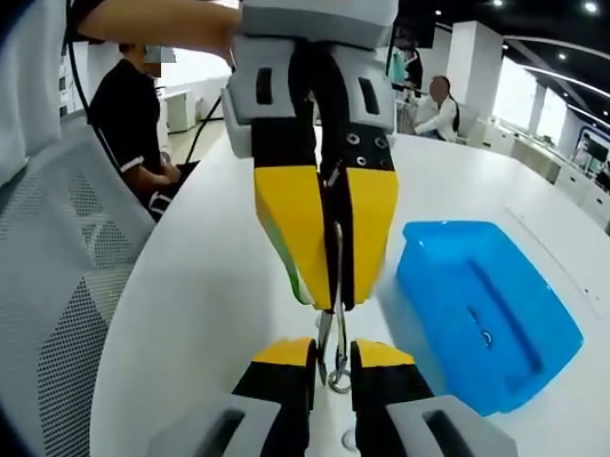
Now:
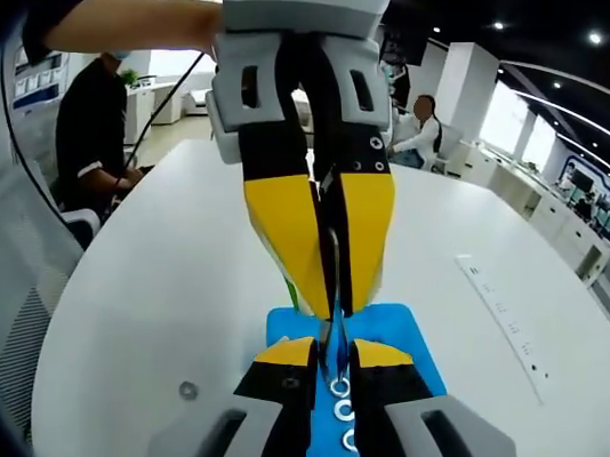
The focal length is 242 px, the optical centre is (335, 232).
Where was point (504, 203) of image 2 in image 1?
[529, 170]
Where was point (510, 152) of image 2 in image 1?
[524, 127]
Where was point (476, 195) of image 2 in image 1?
[503, 163]
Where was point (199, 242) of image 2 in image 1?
hidden
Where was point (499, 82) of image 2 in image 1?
[506, 58]
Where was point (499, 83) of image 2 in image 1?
[506, 59]
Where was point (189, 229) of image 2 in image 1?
hidden
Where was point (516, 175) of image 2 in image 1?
[534, 148]
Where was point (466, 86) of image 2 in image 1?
[475, 64]
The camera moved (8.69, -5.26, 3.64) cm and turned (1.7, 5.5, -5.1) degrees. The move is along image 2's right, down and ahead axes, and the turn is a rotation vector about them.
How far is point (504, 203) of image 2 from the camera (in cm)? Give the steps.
Same point in image 1: (529, 170)
Lens distortion: too large to triangulate
Depth ≈ 82.3 cm
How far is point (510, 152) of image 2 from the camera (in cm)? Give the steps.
Same point in image 1: (524, 127)
Lens distortion: too large to triangulate
Depth ≈ 414.4 cm
